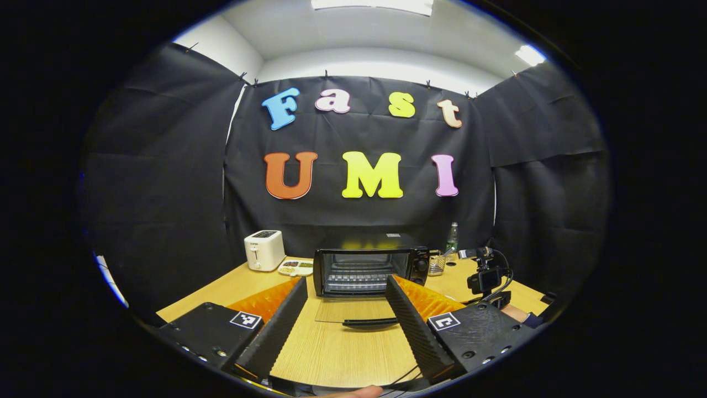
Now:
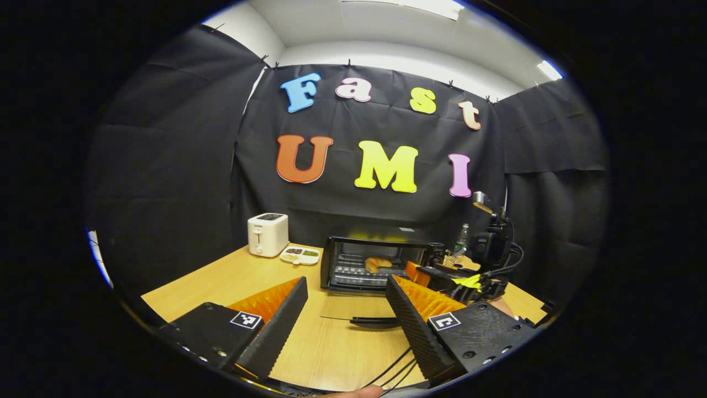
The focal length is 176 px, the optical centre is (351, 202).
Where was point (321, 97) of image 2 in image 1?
[302, 112]
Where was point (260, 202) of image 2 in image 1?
[255, 220]
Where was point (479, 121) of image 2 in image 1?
[459, 119]
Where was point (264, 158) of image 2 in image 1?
[253, 177]
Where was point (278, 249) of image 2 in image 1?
[275, 263]
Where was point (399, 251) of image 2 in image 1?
[389, 256]
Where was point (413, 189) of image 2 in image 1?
[399, 194]
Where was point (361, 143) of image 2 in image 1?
[345, 155]
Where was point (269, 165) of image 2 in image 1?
[259, 184]
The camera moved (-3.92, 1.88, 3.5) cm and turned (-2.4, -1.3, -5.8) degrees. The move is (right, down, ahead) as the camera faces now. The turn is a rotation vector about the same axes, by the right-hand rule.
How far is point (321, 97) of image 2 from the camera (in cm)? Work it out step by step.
Same point in image 1: (302, 112)
Lens distortion: too large to triangulate
Estimated depth: about 87.9 cm
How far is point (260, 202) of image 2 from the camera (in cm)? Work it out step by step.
Same point in image 1: (255, 220)
Lens distortion: too large to triangulate
Estimated depth: about 87.0 cm
